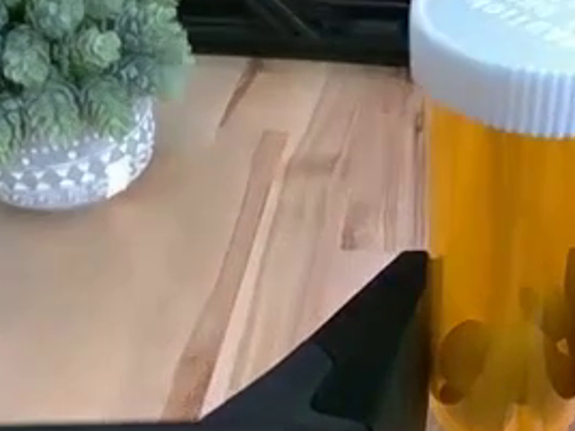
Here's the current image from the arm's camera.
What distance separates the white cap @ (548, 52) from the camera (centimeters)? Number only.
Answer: 6.4
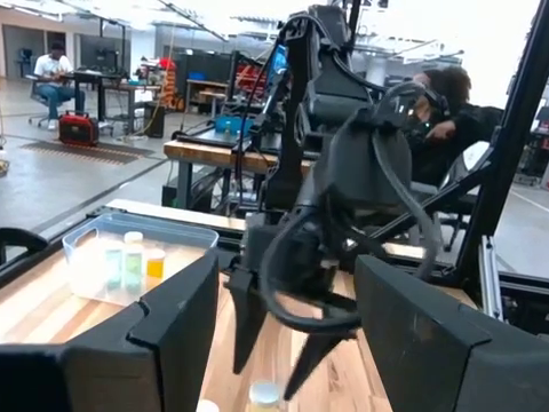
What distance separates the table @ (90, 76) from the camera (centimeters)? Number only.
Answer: 466.2
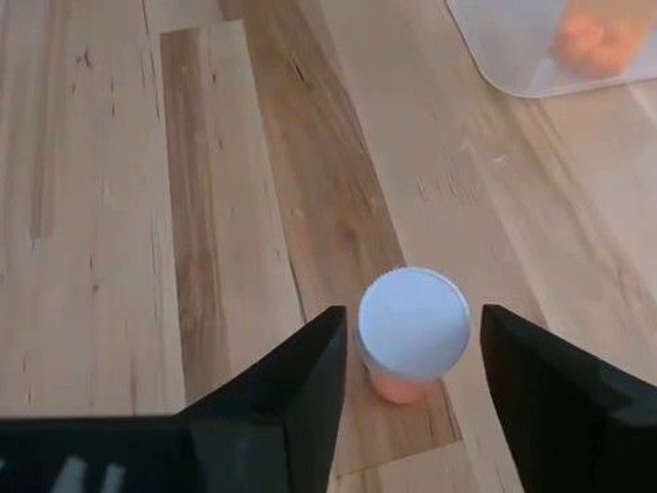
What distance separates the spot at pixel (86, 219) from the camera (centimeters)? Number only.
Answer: 19.2
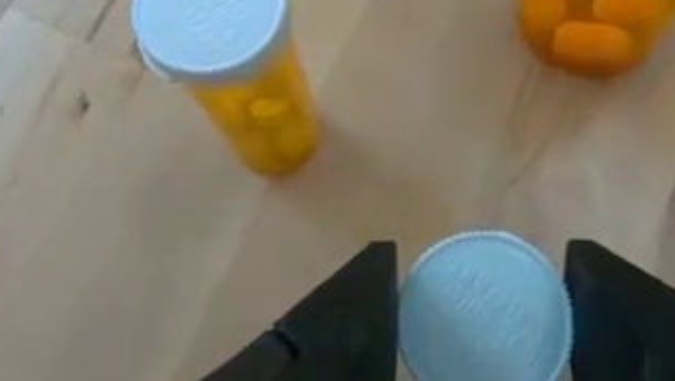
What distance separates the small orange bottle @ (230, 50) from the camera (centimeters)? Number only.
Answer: 12.0
